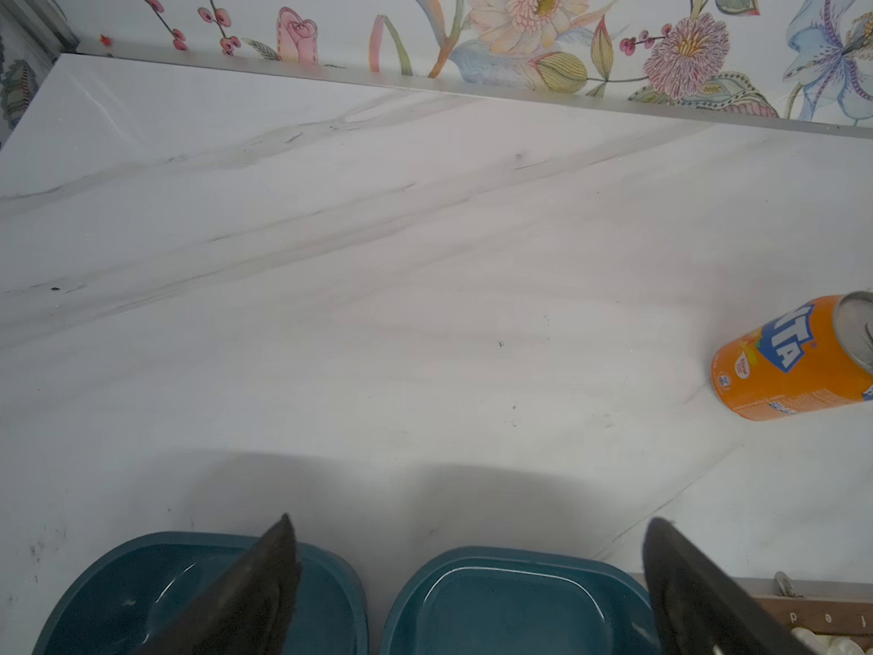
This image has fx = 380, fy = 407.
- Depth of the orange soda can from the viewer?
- About 8.9 inches.
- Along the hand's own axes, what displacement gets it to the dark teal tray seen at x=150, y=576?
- 7.9 inches to the left; 6.0 inches down; 3.5 inches forward.
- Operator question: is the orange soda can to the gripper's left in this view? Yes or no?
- No.
